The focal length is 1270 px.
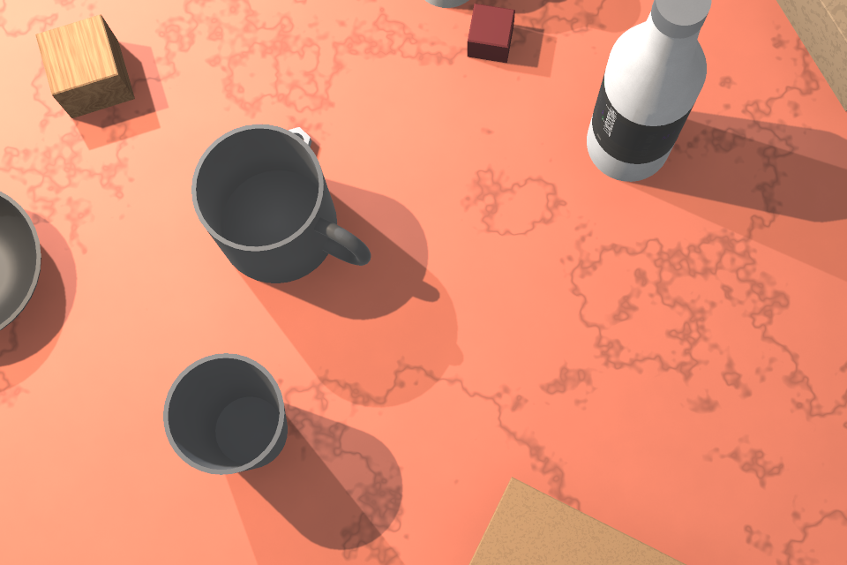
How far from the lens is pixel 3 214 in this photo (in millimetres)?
895

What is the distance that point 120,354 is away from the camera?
88.5cm

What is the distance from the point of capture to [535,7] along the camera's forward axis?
934 mm

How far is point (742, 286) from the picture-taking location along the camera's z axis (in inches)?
34.76

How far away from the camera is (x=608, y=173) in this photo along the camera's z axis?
2.948 feet

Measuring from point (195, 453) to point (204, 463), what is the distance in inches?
0.67

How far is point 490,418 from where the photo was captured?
34.15 inches

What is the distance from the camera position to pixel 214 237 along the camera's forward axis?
0.806 metres

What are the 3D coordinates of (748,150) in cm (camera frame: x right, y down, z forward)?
(23.2, -9.4, 90.5)

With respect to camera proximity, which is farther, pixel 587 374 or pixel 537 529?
pixel 587 374

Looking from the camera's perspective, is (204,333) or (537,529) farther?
(204,333)

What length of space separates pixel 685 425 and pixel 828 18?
295 millimetres

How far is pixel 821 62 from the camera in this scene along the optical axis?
90.7 centimetres

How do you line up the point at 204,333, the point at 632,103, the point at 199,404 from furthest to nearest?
the point at 204,333 > the point at 199,404 > the point at 632,103

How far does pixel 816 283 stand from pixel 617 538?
9.18 inches

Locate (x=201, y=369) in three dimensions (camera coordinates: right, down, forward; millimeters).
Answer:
(-139, 54, 790)

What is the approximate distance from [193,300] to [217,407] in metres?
0.083
